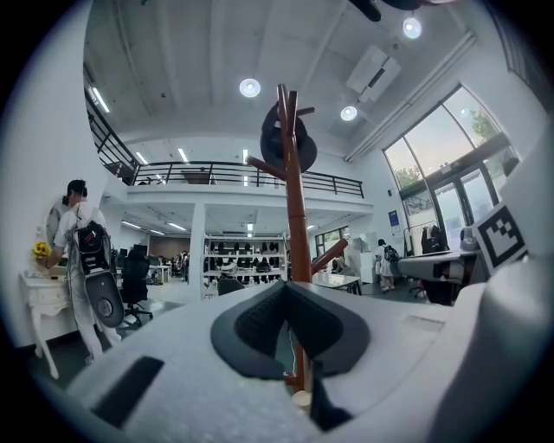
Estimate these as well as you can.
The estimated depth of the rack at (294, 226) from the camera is 0.22 m.
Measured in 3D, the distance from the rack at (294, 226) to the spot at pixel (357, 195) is 5.11 m.
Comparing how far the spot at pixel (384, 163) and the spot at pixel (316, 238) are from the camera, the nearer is the spot at pixel (384, 163).
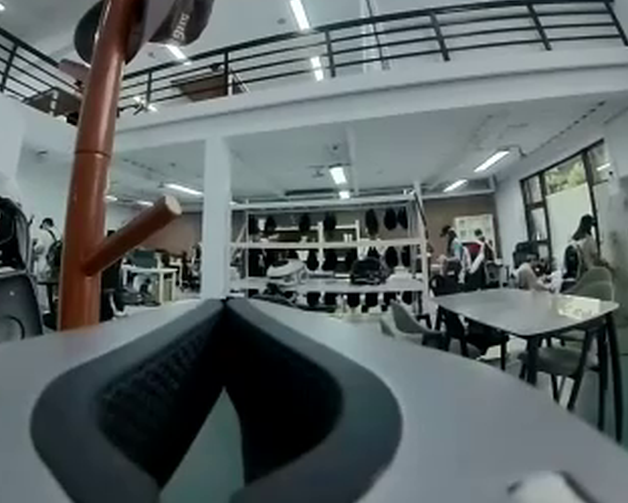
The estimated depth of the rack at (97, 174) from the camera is 0.20 m.
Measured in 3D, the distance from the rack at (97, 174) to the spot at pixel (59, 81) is 4.84 m.
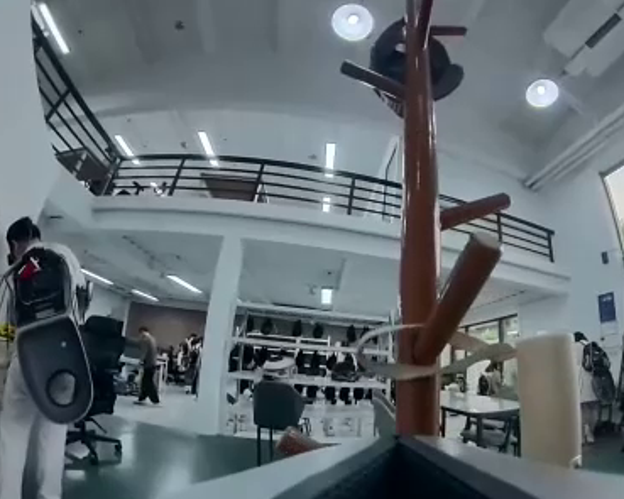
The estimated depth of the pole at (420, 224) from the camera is 0.19 m.
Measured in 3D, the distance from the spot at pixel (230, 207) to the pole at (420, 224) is 3.50 m.
